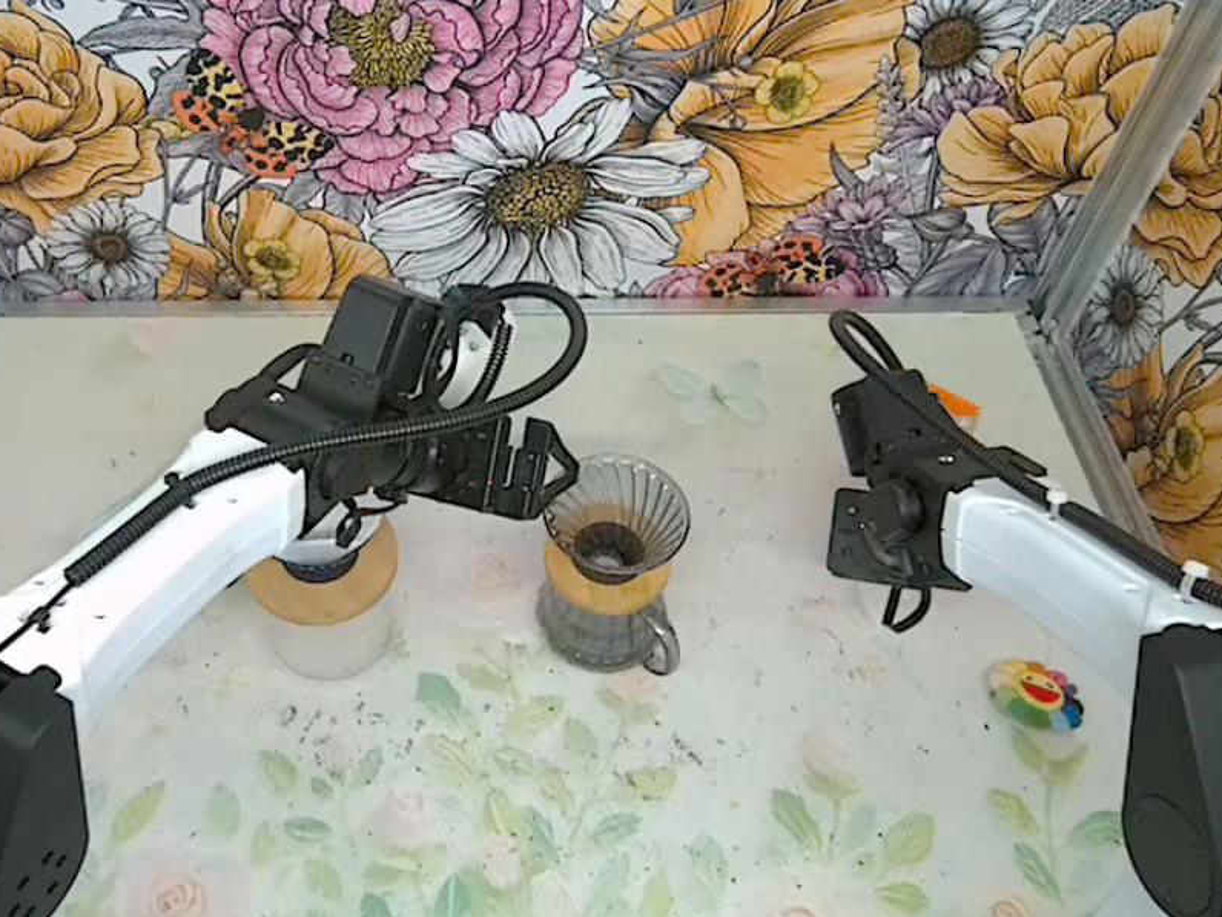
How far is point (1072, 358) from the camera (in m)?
1.263
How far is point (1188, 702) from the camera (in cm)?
48.3
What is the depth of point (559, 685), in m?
0.962
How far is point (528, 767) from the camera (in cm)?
91.6
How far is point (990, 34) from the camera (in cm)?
103.5
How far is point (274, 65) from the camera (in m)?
1.059
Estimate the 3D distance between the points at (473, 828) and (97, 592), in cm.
47.2
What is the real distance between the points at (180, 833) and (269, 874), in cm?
7.8
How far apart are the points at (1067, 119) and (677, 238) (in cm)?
38.0
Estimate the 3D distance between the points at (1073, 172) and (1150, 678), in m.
0.809
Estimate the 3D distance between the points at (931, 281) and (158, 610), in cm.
101.3
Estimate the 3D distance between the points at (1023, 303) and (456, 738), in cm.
80.1
